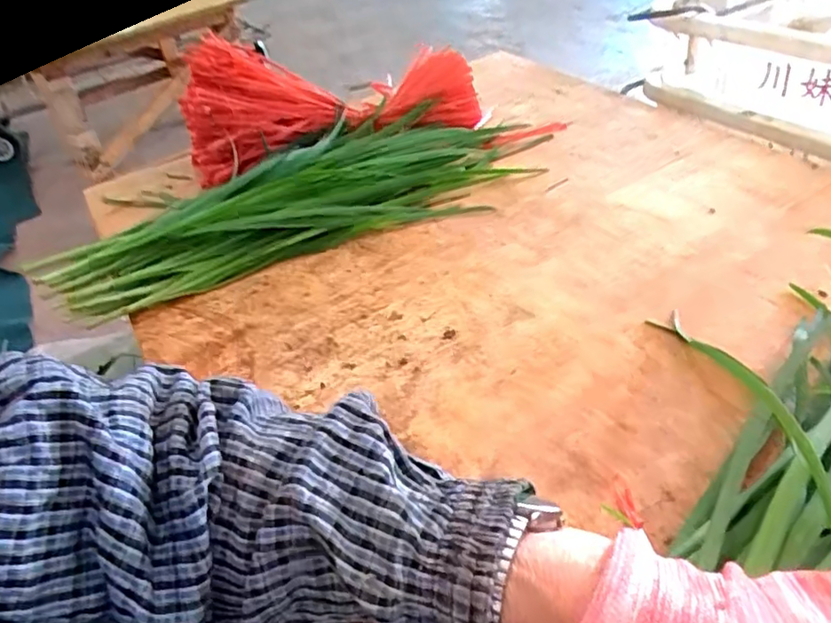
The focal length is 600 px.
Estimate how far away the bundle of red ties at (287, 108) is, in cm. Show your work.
Edges: (183, 120), (464, 57)
Physical span ≈ 30.5 cm
Apparent span = √((464 − 183)² + (120 − 57)²) = 288 px
Distance = focal length × physical span / apparent span = 600 × 30.5 / 288 = 63.5 cm
